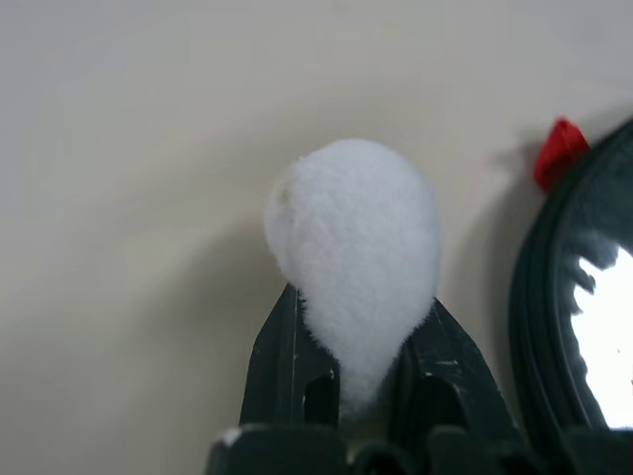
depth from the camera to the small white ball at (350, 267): 6.6cm
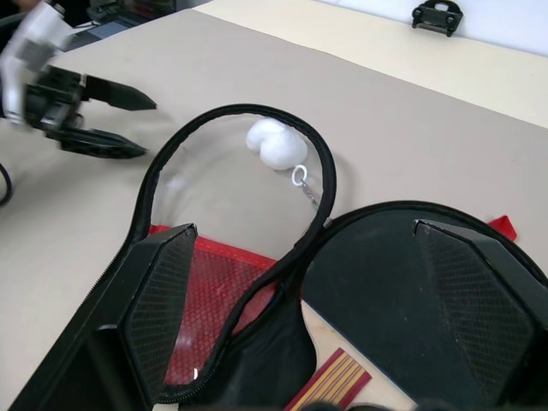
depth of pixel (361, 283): 25.0cm
